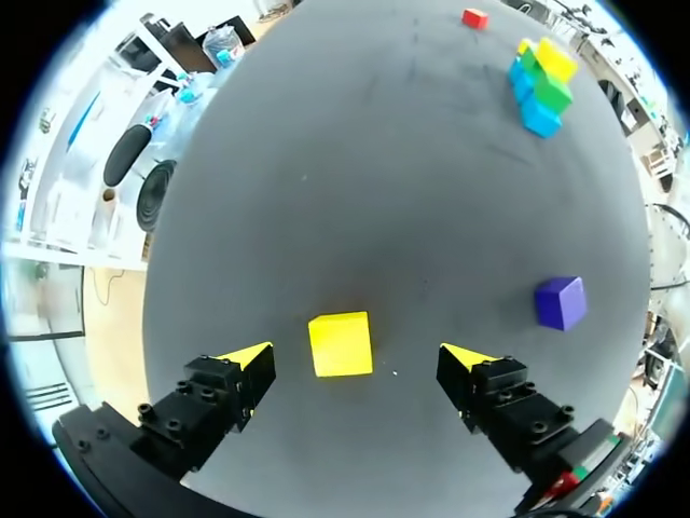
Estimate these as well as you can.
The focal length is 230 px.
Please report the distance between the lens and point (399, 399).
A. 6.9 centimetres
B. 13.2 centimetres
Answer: B. 13.2 centimetres
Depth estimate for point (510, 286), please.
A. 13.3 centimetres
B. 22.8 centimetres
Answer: A. 13.3 centimetres
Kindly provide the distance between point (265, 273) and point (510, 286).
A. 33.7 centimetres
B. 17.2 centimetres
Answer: B. 17.2 centimetres
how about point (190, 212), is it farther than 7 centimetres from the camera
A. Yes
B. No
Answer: A. Yes
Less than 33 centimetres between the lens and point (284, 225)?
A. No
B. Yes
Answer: B. Yes
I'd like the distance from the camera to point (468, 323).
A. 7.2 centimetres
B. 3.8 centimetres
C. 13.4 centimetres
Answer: C. 13.4 centimetres
